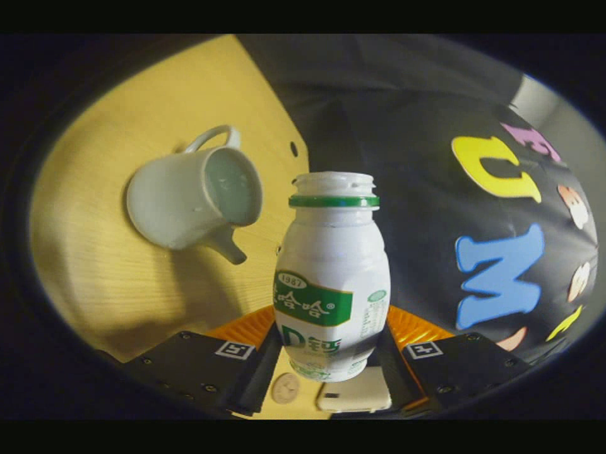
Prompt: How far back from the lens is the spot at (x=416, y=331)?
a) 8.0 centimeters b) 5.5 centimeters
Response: a

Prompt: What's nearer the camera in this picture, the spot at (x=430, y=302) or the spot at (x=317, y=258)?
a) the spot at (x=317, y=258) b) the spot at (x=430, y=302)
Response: a

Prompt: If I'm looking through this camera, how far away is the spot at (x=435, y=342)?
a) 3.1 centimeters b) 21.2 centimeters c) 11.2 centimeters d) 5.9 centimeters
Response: d

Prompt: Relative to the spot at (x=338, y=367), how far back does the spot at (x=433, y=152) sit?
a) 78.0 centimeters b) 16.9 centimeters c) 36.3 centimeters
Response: c

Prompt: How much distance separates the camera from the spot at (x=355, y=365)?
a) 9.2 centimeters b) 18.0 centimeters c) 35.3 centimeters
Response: a

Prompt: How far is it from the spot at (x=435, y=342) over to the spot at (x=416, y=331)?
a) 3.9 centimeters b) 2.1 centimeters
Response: b

